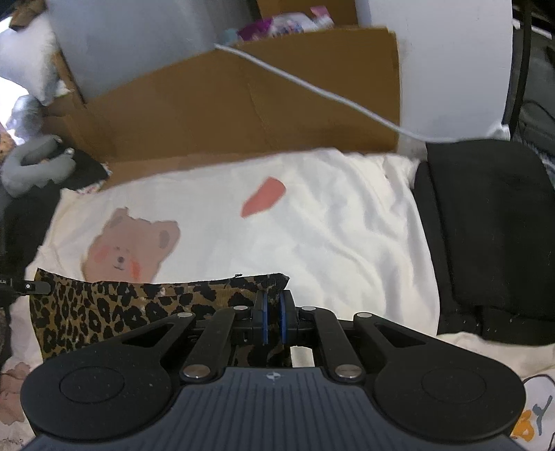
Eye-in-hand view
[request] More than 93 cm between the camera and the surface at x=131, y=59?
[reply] No.
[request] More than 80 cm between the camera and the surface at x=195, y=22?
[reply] No.
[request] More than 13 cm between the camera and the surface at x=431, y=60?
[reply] Yes.
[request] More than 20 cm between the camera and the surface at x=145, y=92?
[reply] Yes.
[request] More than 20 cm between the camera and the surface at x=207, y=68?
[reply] Yes.
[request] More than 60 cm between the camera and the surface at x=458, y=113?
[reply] No.
